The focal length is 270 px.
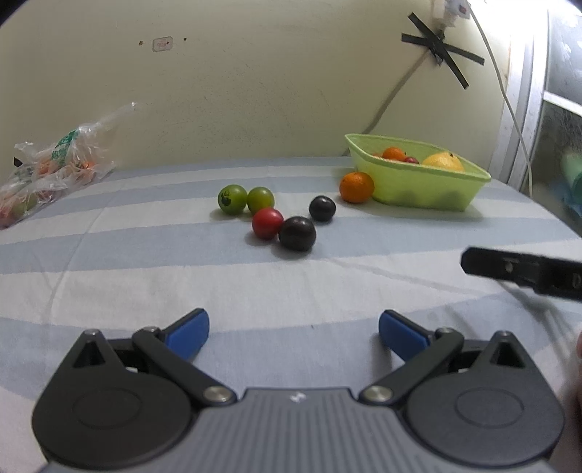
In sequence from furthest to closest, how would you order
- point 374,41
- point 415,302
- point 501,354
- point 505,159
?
point 505,159
point 374,41
point 415,302
point 501,354

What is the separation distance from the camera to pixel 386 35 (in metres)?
0.358

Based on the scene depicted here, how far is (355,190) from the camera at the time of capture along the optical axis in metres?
0.277

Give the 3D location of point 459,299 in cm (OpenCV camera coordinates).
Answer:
(12.0, 3.7, 17.3)

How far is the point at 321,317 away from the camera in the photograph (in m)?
0.161

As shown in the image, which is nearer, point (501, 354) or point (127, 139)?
point (501, 354)

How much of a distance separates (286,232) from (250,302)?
2.44 inches

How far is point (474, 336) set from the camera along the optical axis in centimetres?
14.4

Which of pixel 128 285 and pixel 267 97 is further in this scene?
pixel 267 97

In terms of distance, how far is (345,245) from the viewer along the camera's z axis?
0.731 feet

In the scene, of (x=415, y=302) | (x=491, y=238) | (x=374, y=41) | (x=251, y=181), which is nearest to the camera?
(x=415, y=302)

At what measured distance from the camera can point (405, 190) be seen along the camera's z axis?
276mm

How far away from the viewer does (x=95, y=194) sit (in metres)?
0.308

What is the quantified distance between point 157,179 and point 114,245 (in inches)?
6.94

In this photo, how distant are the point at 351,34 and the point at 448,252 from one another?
40.0 cm

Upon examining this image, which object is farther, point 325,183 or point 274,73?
point 274,73

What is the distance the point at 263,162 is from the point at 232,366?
14.07 inches

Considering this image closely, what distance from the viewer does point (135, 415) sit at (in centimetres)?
4.3

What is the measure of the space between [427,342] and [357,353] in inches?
2.12

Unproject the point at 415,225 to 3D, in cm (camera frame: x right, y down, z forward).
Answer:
(12.2, -2.5, 25.7)

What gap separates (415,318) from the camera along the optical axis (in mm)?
159

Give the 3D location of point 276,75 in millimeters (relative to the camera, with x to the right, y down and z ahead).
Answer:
(-33, -289, 381)

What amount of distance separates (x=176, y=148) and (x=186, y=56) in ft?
0.537
